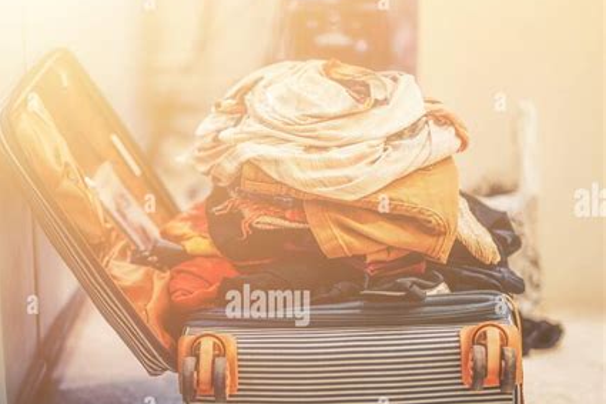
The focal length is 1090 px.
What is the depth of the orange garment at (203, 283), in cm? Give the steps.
Edges: (169, 276), (237, 276)
True span ≈ 12.2 cm
Span in pixels = 237 - 169 = 68 px
Depth = focal length * true span / span in pixels = 1090 * 12.2 / 68 = 195.6 cm
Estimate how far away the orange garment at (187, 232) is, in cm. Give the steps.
Edges: (195, 204), (211, 256)
True span ≈ 10.8 cm
Span in pixels = sqrt((211 - 195)^2 + (256 - 204)^2) = 54 px
Depth = focal length * true span / span in pixels = 1090 * 10.8 / 54 = 218.0 cm
